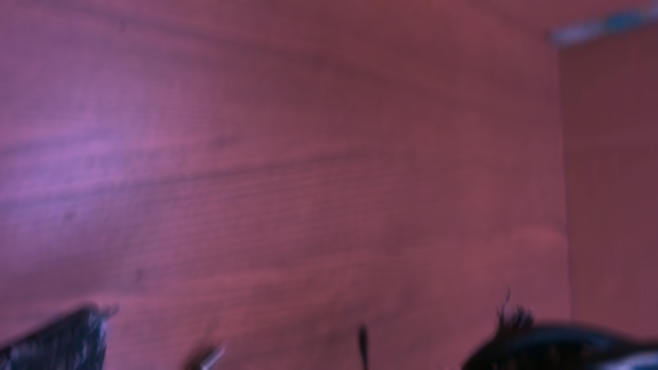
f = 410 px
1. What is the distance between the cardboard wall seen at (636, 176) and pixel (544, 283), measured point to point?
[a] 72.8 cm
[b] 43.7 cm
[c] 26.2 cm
[c] 26.2 cm
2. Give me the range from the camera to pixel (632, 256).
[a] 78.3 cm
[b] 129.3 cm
[a] 78.3 cm
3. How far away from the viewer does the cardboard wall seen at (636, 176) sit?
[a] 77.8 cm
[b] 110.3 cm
[a] 77.8 cm
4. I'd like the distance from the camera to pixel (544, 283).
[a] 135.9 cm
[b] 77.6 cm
[b] 77.6 cm
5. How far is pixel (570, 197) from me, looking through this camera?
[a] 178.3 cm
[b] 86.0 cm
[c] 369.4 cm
[b] 86.0 cm
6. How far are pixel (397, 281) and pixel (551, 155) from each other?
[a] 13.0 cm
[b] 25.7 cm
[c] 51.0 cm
[c] 51.0 cm
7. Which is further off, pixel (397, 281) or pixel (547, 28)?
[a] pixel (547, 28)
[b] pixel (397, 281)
[a] pixel (547, 28)
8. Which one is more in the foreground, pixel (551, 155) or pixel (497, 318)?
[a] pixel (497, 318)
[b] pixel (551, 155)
[a] pixel (497, 318)
